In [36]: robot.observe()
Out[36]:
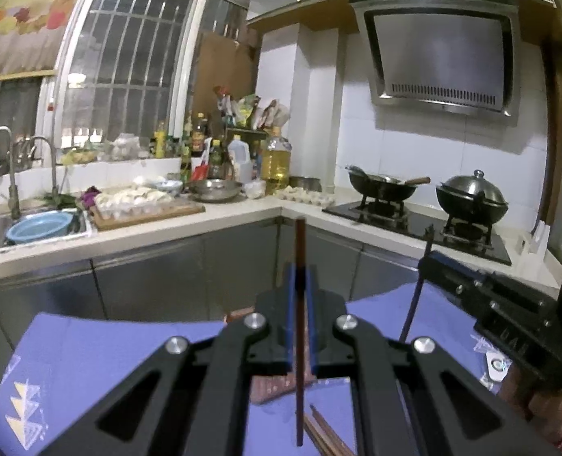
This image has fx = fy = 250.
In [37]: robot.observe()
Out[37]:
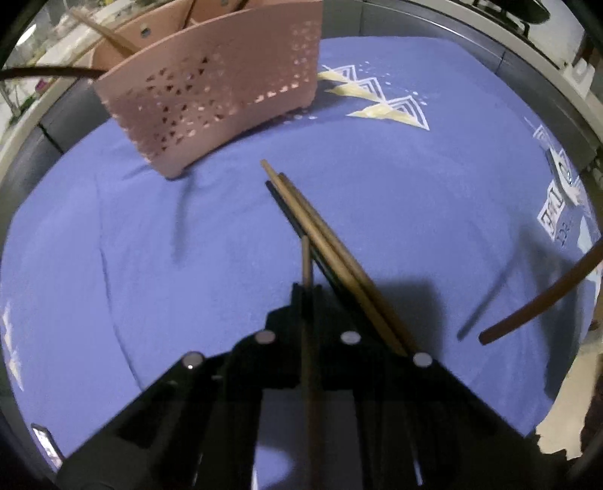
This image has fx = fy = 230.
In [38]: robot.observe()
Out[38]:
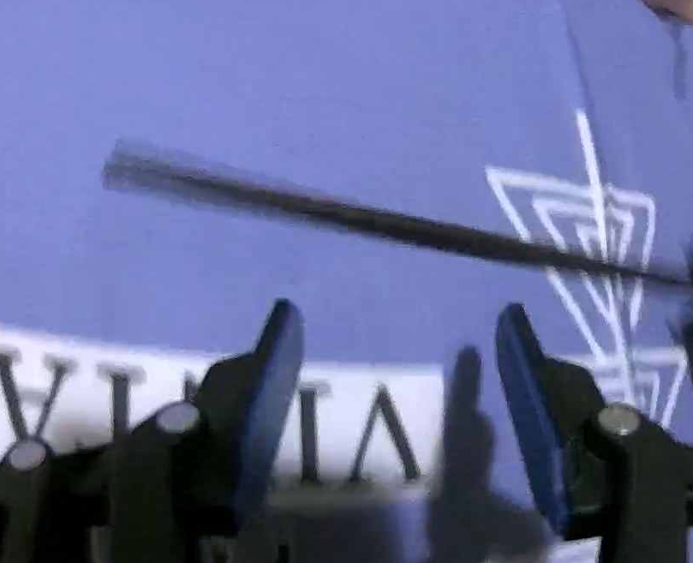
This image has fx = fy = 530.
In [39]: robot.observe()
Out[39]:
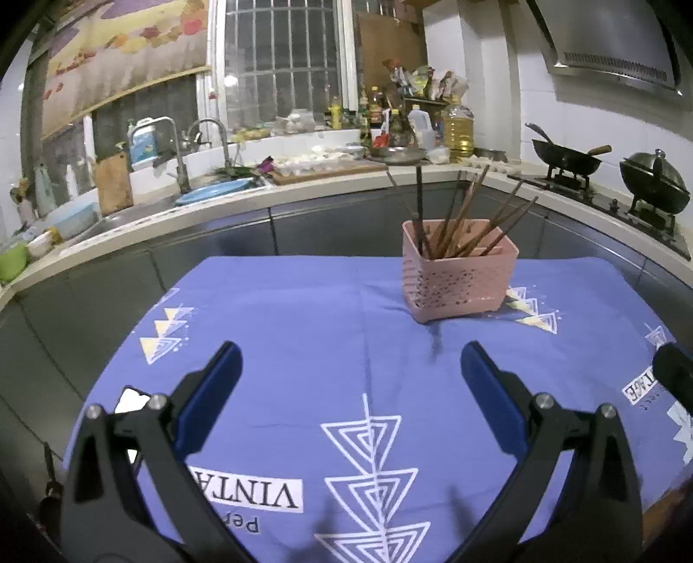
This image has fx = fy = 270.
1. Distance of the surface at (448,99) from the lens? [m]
1.028
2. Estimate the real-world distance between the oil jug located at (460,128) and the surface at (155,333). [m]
1.327
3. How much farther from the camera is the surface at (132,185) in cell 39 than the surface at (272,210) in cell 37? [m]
0.714
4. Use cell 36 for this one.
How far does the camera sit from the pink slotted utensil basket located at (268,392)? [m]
0.312
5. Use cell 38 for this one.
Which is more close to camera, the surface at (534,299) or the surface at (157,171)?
surface at (157,171)
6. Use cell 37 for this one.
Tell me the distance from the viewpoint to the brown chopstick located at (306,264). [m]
0.130
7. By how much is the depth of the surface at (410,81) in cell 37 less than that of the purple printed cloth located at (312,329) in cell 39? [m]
0.151
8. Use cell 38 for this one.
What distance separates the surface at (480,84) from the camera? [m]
0.178
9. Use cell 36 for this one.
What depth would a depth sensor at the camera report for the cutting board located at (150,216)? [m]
0.707
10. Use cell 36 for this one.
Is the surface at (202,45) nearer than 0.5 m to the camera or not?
nope
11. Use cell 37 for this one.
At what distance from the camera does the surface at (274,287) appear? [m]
0.129
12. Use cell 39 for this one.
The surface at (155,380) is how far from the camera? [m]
0.273
